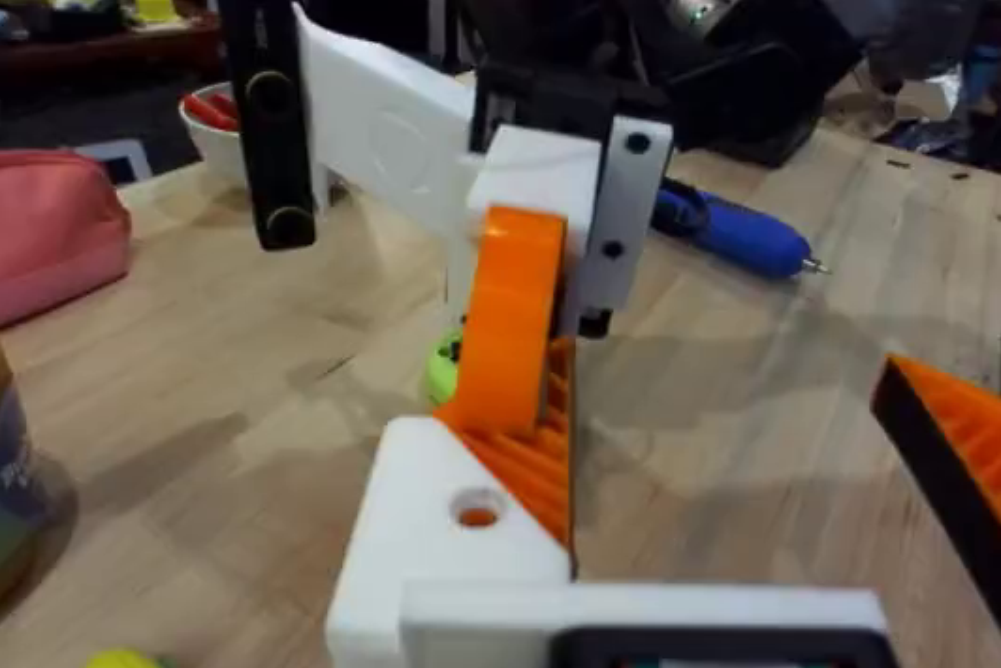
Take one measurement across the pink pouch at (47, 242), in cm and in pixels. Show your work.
Real size: about 10.6 cm
Edge pixels: (47, 151), (47, 307)
Apparent size = 307 - 151 = 156 px
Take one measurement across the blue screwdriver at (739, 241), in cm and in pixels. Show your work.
Real size: about 4.3 cm
Edge pixels: (731, 260), (752, 212)
Apparent size = sqrt((752 - 731)^2 + (260 - 212)^2) = 52 px
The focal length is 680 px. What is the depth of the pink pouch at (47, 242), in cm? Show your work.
Depth = focal length * real size / apparent size = 680 * 10.6 / 156 = 46.2 cm
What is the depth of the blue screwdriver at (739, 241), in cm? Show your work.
Depth = focal length * real size / apparent size = 680 * 4.3 / 52 = 56.2 cm
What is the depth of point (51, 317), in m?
0.446
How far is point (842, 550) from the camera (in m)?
0.356
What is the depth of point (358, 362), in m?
0.439
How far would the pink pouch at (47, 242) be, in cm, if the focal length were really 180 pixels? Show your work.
Depth = focal length * real size / apparent size = 180 * 10.6 / 156 = 12.2 cm
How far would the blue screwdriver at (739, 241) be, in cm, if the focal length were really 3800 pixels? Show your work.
Depth = focal length * real size / apparent size = 3800 * 4.3 / 52 = 314.2 cm
